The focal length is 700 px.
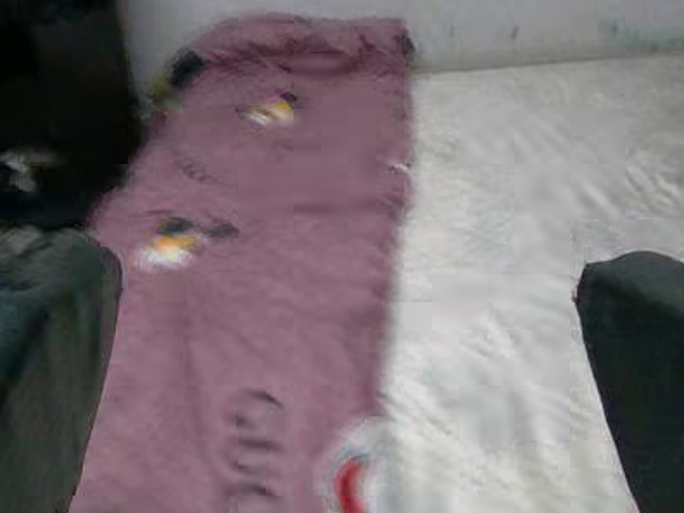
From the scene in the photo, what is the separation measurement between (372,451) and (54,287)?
0.487 m

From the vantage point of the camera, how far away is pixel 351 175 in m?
0.949

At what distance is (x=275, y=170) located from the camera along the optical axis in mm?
996

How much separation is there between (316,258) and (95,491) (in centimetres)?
34.9

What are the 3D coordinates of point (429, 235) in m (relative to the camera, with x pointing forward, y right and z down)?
(0.839, 0.101, -0.025)

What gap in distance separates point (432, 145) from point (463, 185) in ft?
0.491

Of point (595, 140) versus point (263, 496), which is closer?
point (263, 496)

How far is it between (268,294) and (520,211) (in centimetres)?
33.6

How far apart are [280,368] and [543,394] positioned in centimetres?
22.0

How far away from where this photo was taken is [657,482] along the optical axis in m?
0.086

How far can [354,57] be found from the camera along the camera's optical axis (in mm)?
1290

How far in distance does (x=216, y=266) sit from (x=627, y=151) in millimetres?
589

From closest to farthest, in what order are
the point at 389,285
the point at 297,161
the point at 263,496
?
the point at 263,496 → the point at 389,285 → the point at 297,161

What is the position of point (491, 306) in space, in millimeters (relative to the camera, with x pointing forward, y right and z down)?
(697, 144, 48)

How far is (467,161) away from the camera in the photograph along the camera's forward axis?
100.7cm

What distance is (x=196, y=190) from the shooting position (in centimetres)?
95.8

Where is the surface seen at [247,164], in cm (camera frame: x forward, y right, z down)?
(101.6, -13.8, -13.3)

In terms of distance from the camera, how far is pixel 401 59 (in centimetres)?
129.0

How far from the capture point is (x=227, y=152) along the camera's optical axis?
1054 millimetres

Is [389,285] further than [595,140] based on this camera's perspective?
No

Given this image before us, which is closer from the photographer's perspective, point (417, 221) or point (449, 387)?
point (449, 387)

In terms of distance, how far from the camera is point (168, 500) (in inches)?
19.68

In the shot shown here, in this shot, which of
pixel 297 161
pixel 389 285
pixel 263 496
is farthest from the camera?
pixel 297 161
